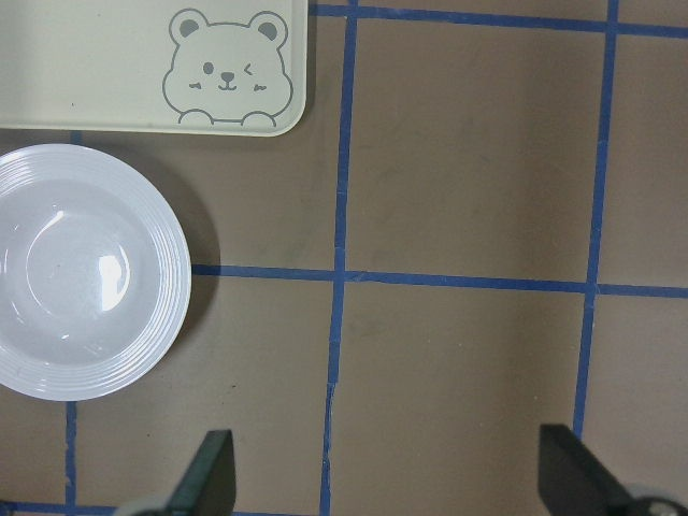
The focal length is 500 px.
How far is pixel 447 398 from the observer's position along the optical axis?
1.568 ft

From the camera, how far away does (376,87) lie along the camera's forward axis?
1.488ft

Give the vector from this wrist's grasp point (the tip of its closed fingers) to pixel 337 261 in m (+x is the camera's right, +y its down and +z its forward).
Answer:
(-0.024, -0.053, 0.306)

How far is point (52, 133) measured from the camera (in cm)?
45.0

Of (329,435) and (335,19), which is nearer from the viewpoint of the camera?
(335,19)

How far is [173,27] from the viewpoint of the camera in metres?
0.443

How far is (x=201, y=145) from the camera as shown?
17.87 inches

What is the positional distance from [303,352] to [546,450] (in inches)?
13.67

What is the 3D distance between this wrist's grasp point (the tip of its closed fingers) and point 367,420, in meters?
0.334

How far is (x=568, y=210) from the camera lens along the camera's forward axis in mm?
466

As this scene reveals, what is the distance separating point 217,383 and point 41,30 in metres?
0.358

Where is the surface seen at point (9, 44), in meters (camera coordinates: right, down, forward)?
(-0.306, -0.188, 0.441)

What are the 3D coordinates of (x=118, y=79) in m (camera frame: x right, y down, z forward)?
(-0.209, -0.158, 0.447)

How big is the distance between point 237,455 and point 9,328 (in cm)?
23.8

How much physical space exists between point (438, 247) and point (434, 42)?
0.614 ft

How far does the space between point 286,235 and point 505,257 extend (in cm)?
20.7

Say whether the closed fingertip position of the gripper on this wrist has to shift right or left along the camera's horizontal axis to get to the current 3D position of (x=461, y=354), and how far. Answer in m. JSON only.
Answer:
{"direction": "right", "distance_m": 0.095}

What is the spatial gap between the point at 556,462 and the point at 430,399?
353mm

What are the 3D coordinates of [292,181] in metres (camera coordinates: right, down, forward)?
(-0.053, -0.068, 0.459)

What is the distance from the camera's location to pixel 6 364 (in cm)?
44.0

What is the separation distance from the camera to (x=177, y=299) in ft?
1.464

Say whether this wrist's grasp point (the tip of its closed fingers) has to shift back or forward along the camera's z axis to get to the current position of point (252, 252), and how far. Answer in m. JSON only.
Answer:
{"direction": "forward", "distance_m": 0.303}

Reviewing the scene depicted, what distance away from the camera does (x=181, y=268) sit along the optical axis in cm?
44.3
